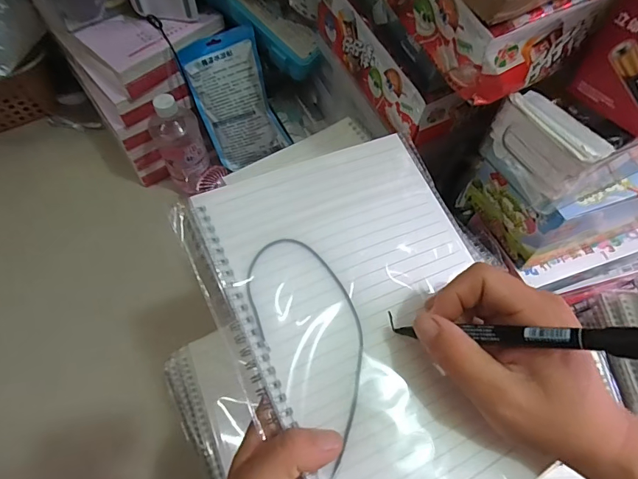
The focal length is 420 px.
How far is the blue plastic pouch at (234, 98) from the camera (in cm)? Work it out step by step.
Opposite edges: (213, 35), (259, 159)
Real span ≈ 19.9 cm
Apparent span = √((259 − 213)² + (159 − 35)²) = 132 px
Distance from the camera = focal length × real span ÷ apparent span = 420 × 19.9 ÷ 132 = 63.3 cm
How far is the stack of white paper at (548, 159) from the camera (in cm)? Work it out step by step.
Opposite edges: (502, 104), (579, 182)
Real span ≈ 9.9 cm
Apparent span = √((579 − 502)² + (182 − 104)²) = 110 px
Distance from the camera = focal length × real span ÷ apparent span = 420 × 9.9 ÷ 110 = 37.8 cm
